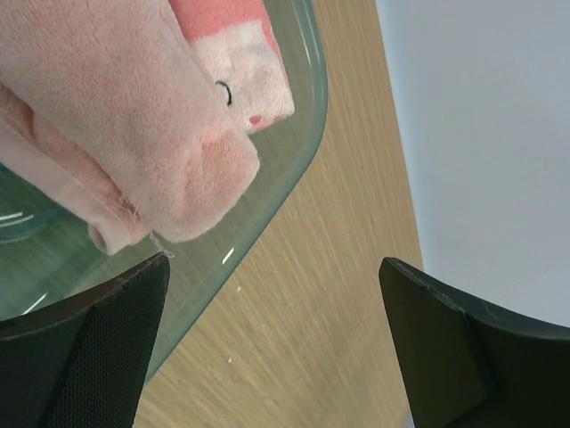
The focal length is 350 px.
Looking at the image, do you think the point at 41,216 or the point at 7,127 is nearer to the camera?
the point at 7,127

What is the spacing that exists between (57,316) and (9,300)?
0.570ft

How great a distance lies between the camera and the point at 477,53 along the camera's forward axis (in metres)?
0.508

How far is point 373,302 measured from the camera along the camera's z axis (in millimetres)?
636

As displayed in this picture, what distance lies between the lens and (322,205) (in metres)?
0.466

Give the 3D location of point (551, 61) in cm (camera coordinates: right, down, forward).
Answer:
(35.7, -20.8, 46.5)

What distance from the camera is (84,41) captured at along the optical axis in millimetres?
143

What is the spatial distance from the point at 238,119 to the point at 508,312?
0.217m

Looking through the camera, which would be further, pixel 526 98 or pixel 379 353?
pixel 379 353

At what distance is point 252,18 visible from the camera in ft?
0.808

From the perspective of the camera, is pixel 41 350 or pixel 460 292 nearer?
pixel 41 350

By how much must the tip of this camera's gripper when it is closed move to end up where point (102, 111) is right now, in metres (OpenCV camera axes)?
(-0.079, -0.065, 0.006)

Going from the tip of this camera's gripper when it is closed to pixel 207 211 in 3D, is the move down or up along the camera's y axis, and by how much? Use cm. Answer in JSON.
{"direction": "up", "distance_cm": 2.1}

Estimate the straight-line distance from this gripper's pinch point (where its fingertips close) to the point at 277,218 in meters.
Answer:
0.247

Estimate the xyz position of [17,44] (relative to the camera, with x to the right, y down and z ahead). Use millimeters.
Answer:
(-104, -66, 134)

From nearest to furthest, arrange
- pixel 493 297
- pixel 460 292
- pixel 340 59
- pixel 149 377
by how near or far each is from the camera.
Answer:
pixel 460 292 → pixel 149 377 → pixel 340 59 → pixel 493 297

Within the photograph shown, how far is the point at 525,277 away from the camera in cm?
73.2

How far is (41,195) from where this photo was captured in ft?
0.704

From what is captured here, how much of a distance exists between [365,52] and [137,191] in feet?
1.449

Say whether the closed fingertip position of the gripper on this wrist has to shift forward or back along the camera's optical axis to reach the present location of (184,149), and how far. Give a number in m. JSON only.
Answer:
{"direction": "forward", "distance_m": 0.032}

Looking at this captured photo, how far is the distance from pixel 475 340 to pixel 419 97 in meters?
0.602

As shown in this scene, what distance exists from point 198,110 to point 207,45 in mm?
77

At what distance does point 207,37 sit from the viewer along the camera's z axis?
23.2cm

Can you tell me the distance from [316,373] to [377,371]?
9.42 inches

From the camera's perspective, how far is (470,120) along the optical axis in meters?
0.578

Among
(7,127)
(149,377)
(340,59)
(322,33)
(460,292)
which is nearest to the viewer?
(460,292)

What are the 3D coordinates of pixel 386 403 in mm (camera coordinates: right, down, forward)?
(216, 404, 748)
